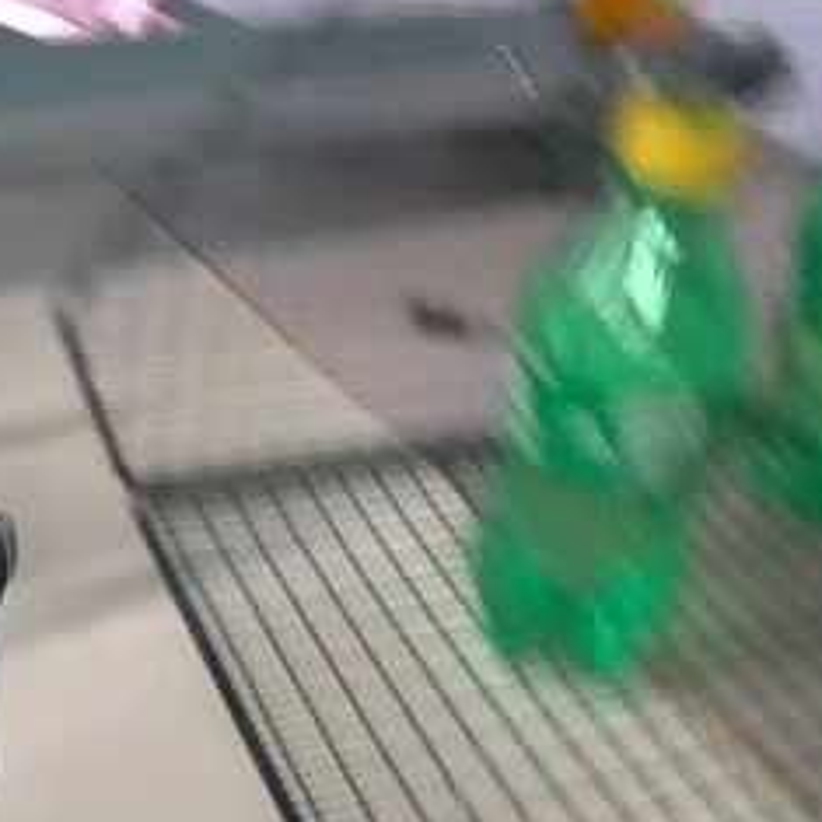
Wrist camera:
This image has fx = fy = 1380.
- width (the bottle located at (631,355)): 0.053 m
